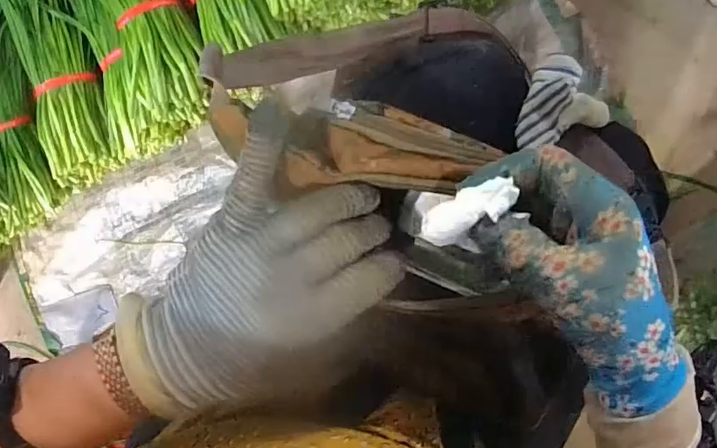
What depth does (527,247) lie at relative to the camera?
225mm

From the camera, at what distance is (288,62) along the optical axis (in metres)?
0.326

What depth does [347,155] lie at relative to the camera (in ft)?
0.903

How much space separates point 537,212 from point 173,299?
0.594 ft

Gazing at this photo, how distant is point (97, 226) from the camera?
2.603 feet

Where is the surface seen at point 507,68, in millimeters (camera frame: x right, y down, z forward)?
(109, -109, 364)

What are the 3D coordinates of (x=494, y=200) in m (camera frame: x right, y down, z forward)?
(0.059, -0.009, 0.229)

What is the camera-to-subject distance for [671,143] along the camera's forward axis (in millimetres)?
809

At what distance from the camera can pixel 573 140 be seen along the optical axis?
36.2cm

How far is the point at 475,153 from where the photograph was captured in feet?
0.946

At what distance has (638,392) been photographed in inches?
8.72

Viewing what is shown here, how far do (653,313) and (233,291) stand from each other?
19.2 centimetres

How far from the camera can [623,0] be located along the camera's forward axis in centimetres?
78.9

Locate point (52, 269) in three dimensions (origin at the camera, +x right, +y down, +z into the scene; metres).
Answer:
(-0.512, 0.088, 0.801)
